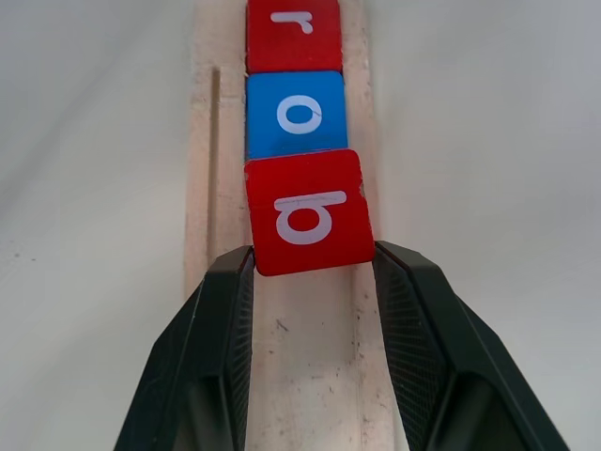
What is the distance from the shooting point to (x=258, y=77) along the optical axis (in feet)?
0.388

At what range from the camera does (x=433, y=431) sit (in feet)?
0.211

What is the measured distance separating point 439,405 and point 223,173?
0.088 m

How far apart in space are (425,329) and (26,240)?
0.131m

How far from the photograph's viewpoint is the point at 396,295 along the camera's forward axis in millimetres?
80

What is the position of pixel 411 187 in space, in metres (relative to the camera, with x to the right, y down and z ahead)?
(0.039, -0.013, 0.125)

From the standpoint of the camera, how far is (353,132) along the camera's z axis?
0.411 ft

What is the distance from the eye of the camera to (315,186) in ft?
0.326

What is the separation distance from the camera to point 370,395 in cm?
10.7

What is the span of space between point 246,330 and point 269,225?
0.030 meters

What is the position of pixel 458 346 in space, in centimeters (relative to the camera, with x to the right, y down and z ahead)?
(2.7, 2.0, 6.0)

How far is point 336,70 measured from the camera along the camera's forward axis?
0.119 metres

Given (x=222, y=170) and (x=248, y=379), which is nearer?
(x=248, y=379)

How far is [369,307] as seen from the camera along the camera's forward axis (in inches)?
4.41

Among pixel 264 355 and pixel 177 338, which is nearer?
pixel 177 338

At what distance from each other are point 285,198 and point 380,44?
8.0 centimetres

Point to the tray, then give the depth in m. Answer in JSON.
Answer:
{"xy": [310, 376], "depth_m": 0.108}
